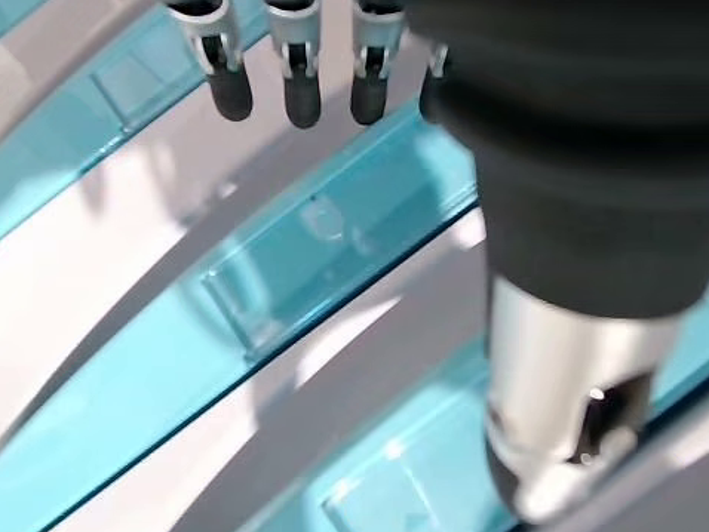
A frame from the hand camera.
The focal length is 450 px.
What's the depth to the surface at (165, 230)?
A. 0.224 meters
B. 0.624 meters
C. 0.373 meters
A
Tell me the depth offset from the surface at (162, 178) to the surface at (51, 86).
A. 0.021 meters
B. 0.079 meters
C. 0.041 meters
C
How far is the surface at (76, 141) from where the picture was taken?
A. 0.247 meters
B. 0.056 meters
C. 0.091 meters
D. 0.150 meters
A
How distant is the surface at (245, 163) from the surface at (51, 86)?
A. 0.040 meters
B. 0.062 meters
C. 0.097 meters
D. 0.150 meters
D
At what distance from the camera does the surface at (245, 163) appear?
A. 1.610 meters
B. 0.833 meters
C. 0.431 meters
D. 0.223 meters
D
